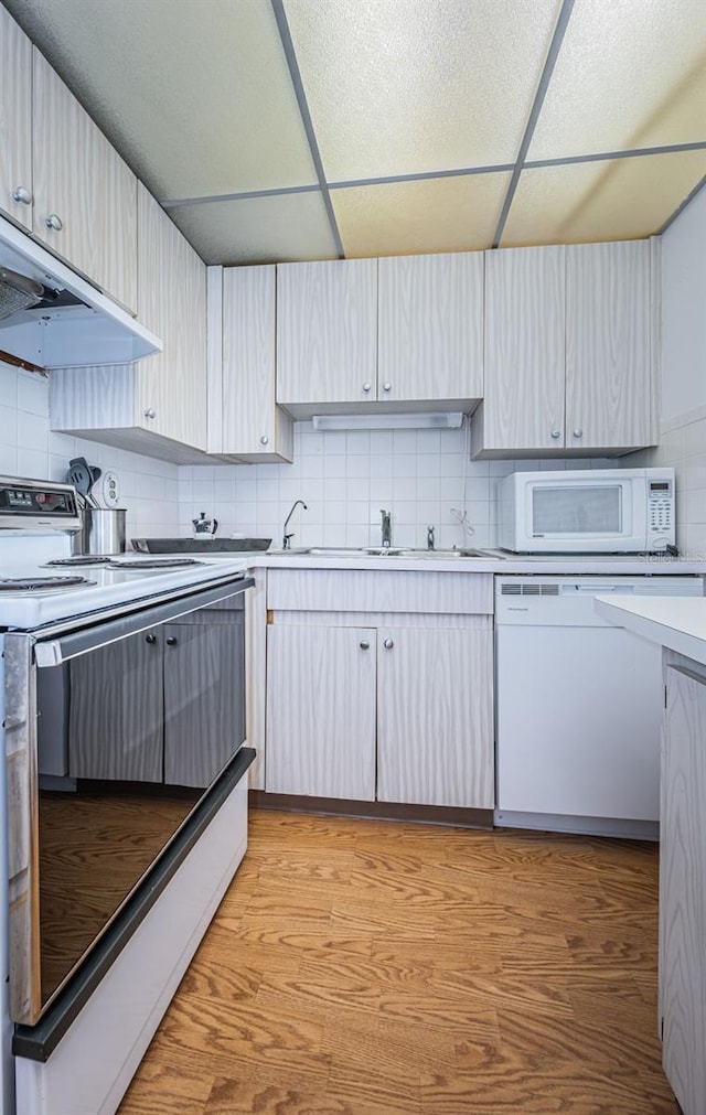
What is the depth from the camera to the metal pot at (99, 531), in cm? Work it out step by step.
Opposite edges: (74, 533), (126, 533)
Real size parallel to the image plane: about 17.6 cm
Size in pixels = 126 - 74 = 52 px
Focal length: about 530 px
Distance from the camera = focal length * real size / size in pixels = 530 * 17.6 / 52 = 179.4 cm
